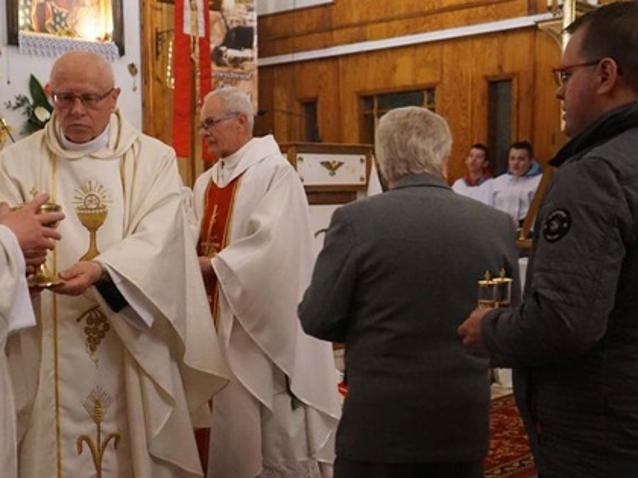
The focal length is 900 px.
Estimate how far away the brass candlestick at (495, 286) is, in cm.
207.6
